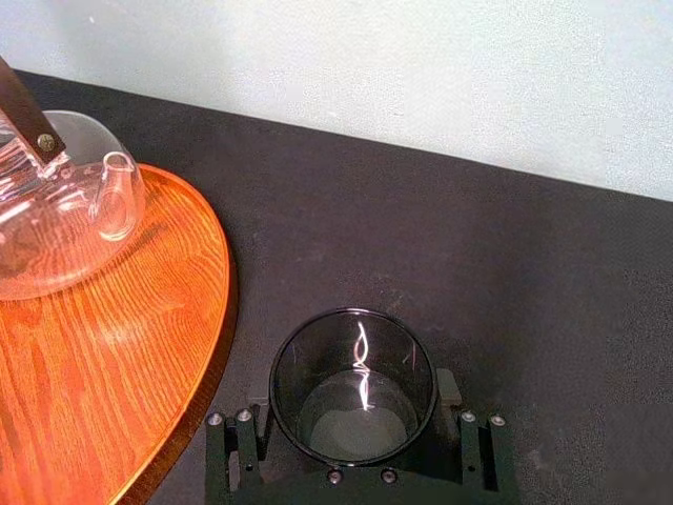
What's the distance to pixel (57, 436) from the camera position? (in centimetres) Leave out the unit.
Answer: 22
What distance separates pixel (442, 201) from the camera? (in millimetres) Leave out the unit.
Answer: 303
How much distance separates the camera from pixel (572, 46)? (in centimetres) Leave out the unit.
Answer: 25
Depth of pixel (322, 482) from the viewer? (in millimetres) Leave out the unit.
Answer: 123
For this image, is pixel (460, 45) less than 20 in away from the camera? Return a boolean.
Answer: True
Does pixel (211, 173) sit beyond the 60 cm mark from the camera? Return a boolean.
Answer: False
